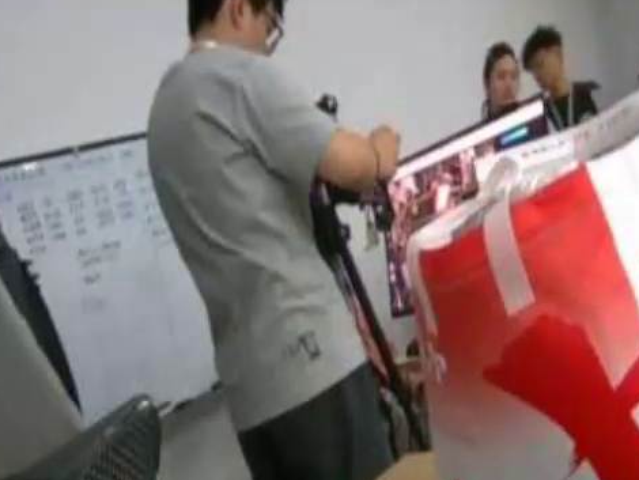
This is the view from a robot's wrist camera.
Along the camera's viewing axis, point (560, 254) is 0.53 metres out.
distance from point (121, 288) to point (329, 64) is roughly 1.73 metres
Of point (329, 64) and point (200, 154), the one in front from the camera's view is point (200, 154).
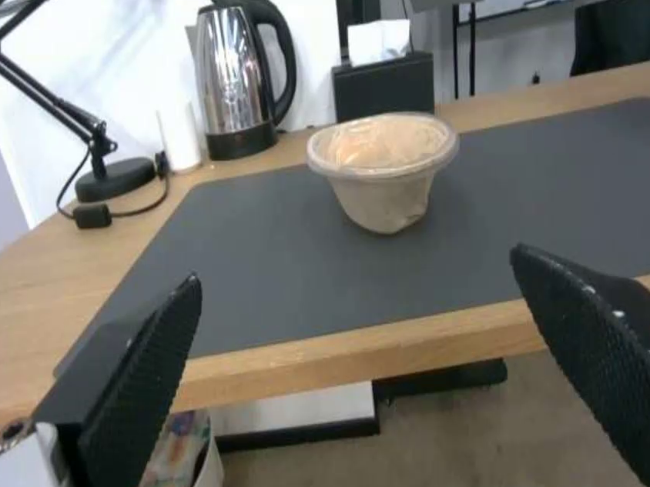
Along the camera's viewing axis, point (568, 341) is 0.10 metres out.
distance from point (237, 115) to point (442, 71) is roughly 2.30 metres
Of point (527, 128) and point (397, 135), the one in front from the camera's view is point (397, 135).
